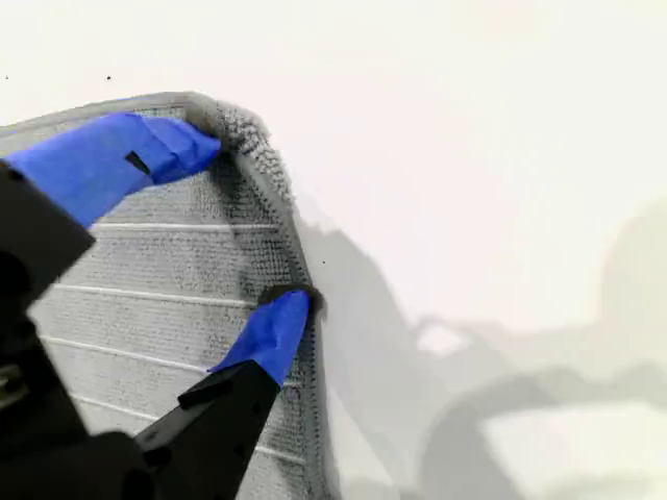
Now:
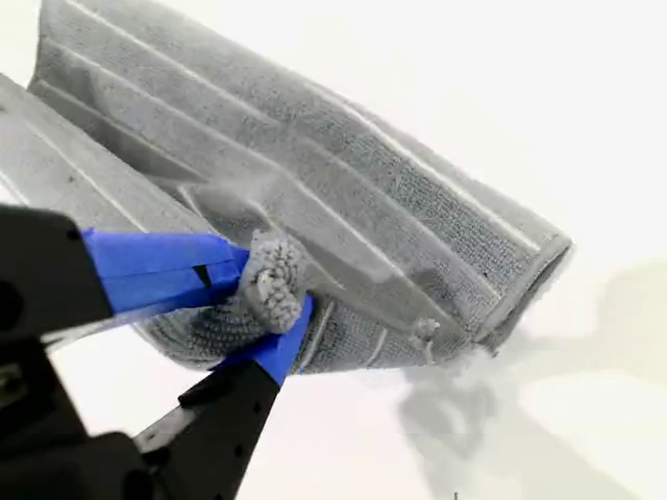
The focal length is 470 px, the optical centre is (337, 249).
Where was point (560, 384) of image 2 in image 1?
out of view
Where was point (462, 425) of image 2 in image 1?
out of view
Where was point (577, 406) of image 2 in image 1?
out of view
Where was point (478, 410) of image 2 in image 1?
out of view
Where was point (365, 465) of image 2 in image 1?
out of view
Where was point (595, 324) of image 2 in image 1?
out of view
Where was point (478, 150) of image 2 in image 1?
out of view
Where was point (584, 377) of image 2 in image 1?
out of view
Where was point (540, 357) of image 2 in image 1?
out of view
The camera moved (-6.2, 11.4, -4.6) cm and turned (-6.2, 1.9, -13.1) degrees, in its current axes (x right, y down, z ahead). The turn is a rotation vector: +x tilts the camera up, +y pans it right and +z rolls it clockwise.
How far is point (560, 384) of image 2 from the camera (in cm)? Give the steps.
Match in image 1: out of view, so can't triangulate
Depth ≈ 21.0 cm
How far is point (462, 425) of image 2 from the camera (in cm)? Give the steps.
Match in image 1: out of view, so can't triangulate
Depth ≈ 23.6 cm
